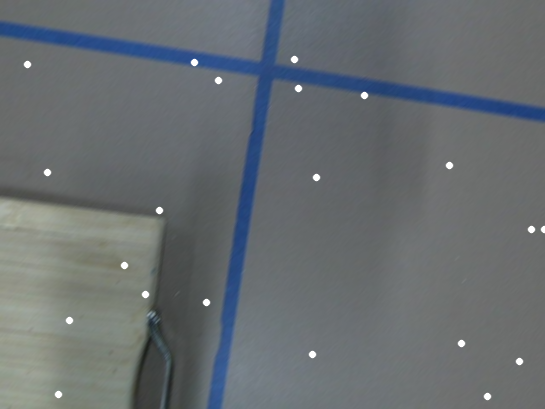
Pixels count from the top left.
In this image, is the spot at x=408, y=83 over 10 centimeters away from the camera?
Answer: Yes.
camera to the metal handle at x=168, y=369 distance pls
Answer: 27.9 centimeters.
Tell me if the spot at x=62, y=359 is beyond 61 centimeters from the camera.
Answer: No.
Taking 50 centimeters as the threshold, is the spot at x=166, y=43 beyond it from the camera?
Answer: No.
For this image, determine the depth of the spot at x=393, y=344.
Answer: 29.0 centimeters.
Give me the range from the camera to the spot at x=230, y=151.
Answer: 28.7 centimeters.
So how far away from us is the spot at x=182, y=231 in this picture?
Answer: 28.5 centimeters.
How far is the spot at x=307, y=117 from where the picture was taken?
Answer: 29.0 centimeters.
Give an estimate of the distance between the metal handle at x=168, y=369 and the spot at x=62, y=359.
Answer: 7.0 centimeters.
